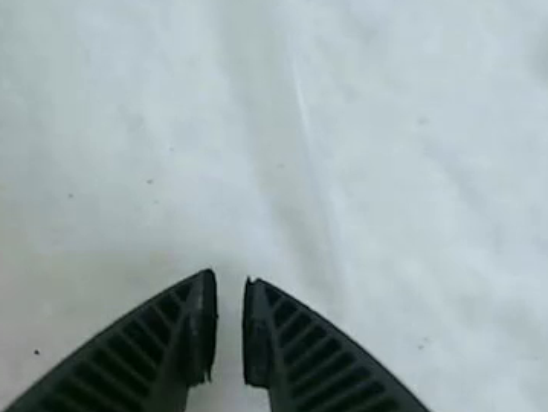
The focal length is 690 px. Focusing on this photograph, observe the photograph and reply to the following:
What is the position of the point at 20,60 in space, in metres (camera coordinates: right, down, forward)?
(-0.050, -0.029, 0.136)

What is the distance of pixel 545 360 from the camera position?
13.5cm

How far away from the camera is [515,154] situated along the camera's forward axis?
12.9 cm

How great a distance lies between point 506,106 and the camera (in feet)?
0.418

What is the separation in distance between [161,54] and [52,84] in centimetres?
2.3

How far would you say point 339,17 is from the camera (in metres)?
0.128

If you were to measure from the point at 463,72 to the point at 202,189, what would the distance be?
0.175 feet

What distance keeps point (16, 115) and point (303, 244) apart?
0.063 meters

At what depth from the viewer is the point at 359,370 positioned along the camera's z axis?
0.105 metres

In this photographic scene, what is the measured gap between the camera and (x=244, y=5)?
0.424 ft

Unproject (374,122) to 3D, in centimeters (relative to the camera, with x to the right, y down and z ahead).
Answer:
(1.9, -1.5, 13.1)

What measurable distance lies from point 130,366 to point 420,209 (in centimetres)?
6.2

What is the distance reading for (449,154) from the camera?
0.130 metres

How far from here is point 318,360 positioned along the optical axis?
10.9cm

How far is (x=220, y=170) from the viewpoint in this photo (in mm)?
136

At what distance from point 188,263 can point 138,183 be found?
0.019 meters

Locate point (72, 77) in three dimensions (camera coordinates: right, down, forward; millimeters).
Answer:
(-40, -25, 135)

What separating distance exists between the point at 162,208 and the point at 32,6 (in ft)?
0.153
